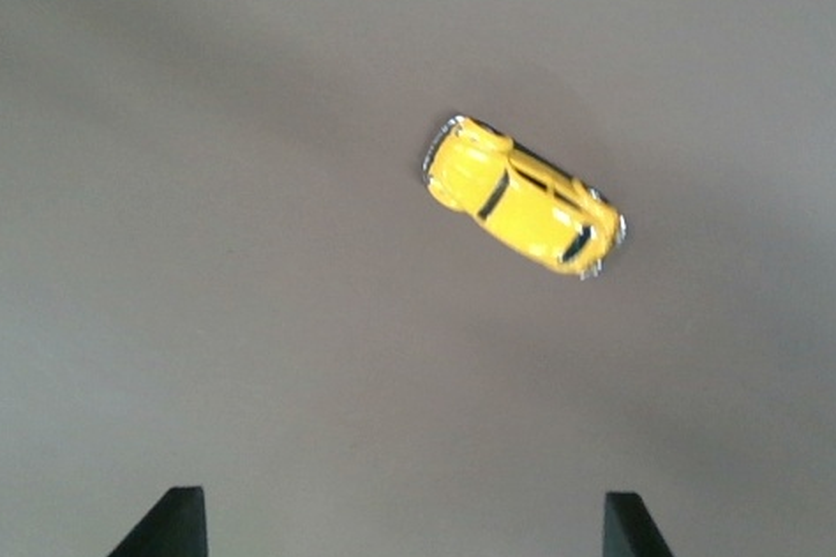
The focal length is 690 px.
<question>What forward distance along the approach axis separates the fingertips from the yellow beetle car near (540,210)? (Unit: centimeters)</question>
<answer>Something like 18.8 cm.</answer>
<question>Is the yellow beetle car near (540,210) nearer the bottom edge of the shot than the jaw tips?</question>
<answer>No.</answer>
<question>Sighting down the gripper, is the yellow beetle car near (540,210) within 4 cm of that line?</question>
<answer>No</answer>
